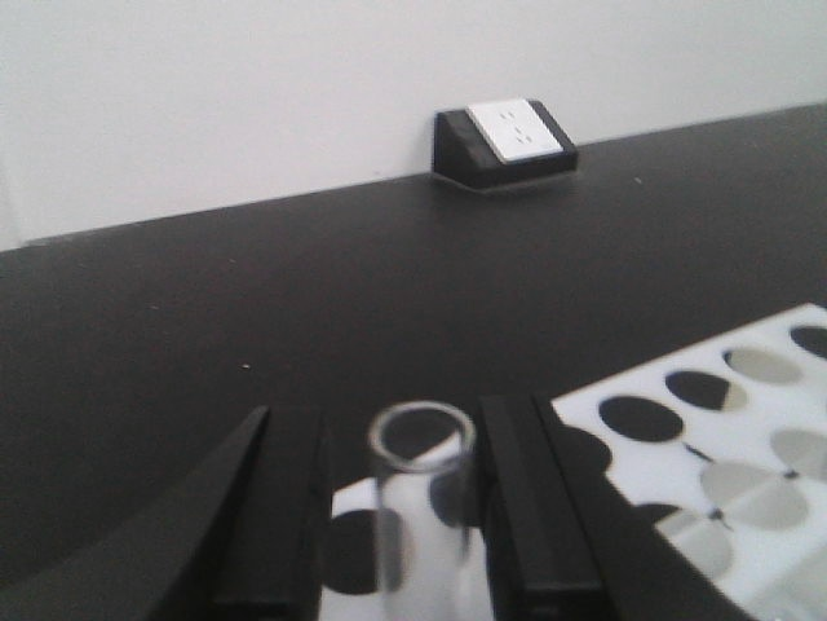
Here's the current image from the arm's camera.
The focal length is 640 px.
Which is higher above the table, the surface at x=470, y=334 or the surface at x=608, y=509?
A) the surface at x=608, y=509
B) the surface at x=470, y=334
A)
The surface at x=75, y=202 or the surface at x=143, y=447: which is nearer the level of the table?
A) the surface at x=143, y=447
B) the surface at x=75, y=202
A)
